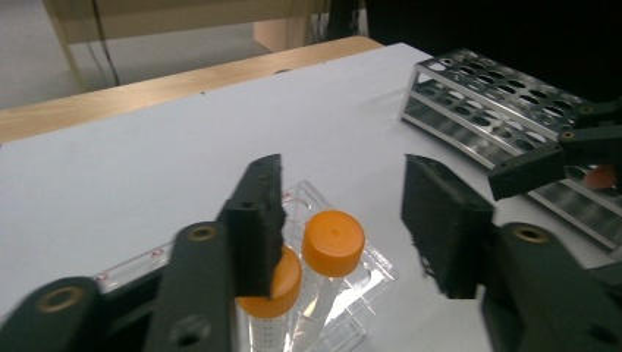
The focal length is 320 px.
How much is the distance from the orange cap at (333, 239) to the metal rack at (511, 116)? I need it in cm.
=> 26.8 cm.
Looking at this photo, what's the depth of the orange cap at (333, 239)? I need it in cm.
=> 10.4 cm.
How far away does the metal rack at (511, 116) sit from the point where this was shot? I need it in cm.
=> 29.1 cm.
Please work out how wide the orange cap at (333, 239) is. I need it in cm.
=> 1.9 cm.
